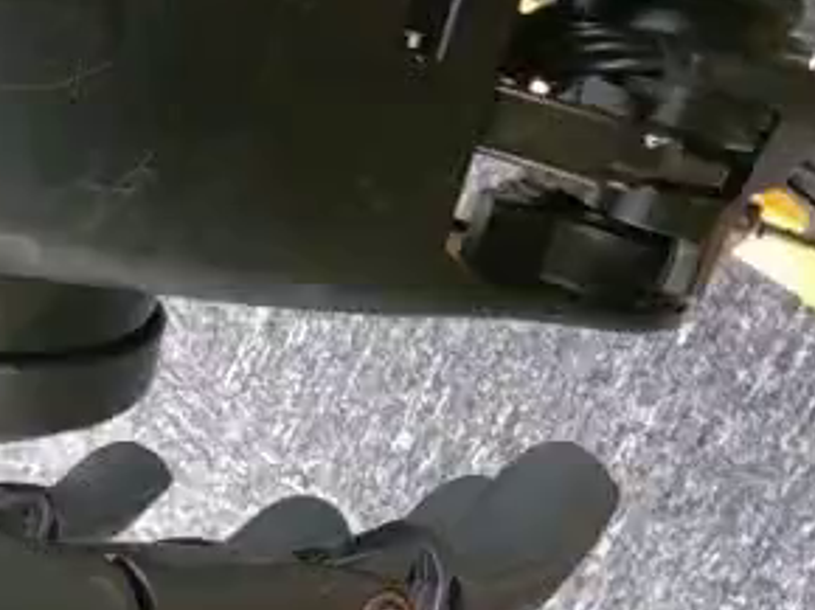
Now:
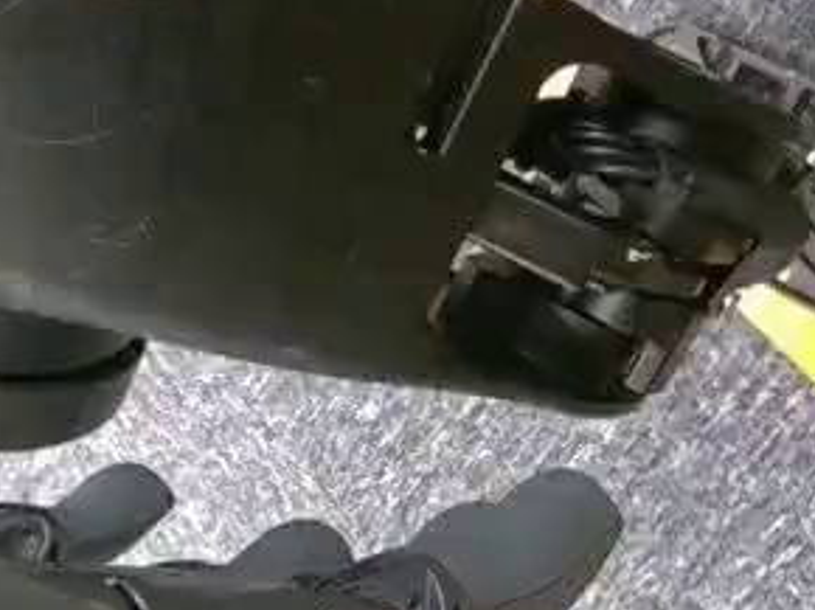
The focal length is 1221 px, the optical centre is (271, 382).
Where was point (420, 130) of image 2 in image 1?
[413, 37]
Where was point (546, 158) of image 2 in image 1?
[546, 68]
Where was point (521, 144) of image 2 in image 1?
[518, 56]
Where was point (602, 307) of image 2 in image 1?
[628, 209]
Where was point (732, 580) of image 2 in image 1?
[801, 549]
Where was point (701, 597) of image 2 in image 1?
[773, 571]
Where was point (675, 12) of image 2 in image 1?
out of view
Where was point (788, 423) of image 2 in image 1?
out of view
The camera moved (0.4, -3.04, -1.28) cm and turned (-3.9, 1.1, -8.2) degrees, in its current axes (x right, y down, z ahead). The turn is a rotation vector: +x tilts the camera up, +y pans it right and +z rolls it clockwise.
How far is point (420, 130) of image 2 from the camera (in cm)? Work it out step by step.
In image 1: (413, 37)
Lens distortion: small
Corrected for the turn = (413, 37) rotated by (3.9, -1.1, 8.2) degrees = (447, -31)
Disparity in y = -31 - 130 = -161 px
Pixels from centre = -31 - 382 = -413 px
Depth = (focal length * move down - pixels from centre * move ahead) / disparity = (1221 * (-3.04) - (-413) * (-1.28)) / (-161) = (-3711.84 - 528.64) / (-161) = -4240.48 / (-161) = 26.3 cm
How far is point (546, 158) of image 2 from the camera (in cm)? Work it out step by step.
In image 1: (546, 68)
Lens distortion: small
Corrected for the turn = (546, 68) rotated by (3.9, -1.1, 8.2) degrees = (575, 21)
Disparity in y = 21 - 158 = -137 px
Pixels from centre = 21 - 382 = -361 px
Depth = (focal length * move down - pixels from centre * move ahead) / disparity = (1221 * (-3.04) - (-361) * (-1.28)) / (-137) = (-3711.84 - 462.08) / (-137) = -4173.92 / (-137) = 30.5 cm
